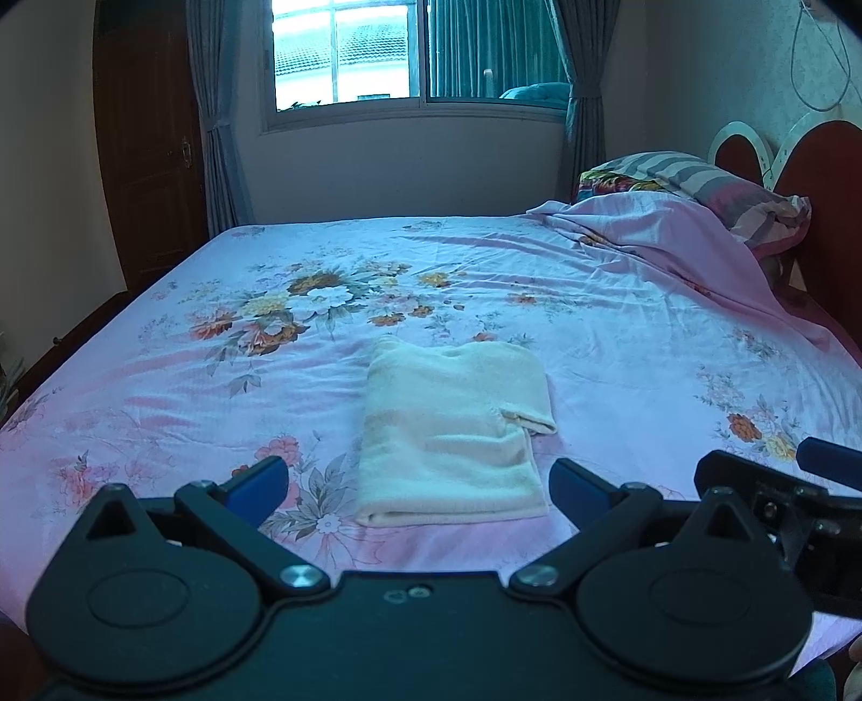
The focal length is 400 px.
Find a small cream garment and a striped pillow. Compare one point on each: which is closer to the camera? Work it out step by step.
Small cream garment: pixel (452, 425), depth: about 45.5 cm
Striped pillow: pixel (716, 189), depth: about 79.5 cm
Compare the depths: 45.5 < 79.5
Answer: small cream garment
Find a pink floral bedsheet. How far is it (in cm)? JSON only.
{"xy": [161, 377], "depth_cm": 58.6}
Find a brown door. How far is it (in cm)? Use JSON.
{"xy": [145, 151], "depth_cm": 175.5}
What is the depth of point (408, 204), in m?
1.996
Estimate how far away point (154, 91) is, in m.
1.547
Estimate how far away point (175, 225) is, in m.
2.004
